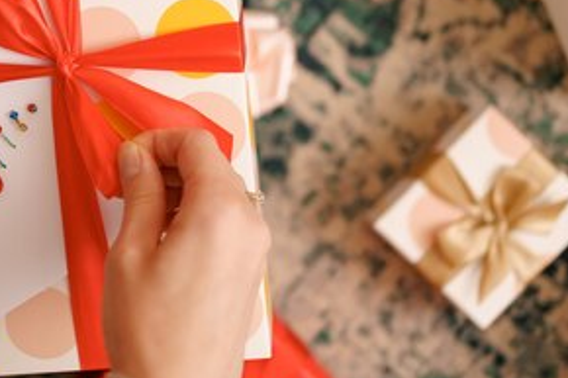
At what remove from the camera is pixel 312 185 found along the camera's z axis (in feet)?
3.11

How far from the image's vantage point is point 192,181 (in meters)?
0.54

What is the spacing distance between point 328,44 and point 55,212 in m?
0.39

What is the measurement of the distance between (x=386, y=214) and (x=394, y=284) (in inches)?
4.1

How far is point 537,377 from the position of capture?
99 centimetres

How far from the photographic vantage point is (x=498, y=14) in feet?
3.14

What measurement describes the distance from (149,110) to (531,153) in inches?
16.2

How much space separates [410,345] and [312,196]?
0.17m

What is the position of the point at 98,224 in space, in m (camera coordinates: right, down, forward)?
(-0.12, 0.02, 0.62)

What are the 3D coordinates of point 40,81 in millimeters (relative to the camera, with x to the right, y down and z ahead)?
(-152, -67, 606)

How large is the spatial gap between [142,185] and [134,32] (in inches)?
4.7

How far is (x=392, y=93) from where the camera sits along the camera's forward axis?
949mm

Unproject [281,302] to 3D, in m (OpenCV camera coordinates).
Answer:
(0.00, 0.11, 0.95)

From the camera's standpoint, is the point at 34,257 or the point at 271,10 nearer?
the point at 34,257

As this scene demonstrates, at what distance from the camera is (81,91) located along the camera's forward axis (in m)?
0.60

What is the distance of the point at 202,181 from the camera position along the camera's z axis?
0.54 meters

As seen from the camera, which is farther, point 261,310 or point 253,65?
point 253,65

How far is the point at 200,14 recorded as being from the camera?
2.03 feet

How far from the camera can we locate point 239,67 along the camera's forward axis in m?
0.63

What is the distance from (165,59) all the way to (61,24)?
0.22 feet
